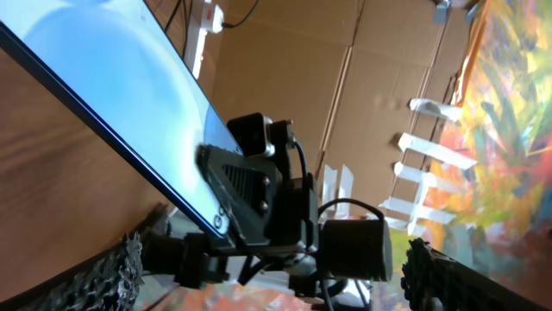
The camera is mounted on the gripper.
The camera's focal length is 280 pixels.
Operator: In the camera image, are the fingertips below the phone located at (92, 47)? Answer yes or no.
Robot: Yes
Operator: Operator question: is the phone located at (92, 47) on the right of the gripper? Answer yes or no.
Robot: No
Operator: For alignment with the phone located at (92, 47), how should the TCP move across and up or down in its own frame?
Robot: 74 millimetres to the left / 62 millimetres up
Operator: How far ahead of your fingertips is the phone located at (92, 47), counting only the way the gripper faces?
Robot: 50 millimetres
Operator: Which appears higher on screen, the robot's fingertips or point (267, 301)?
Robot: The robot's fingertips
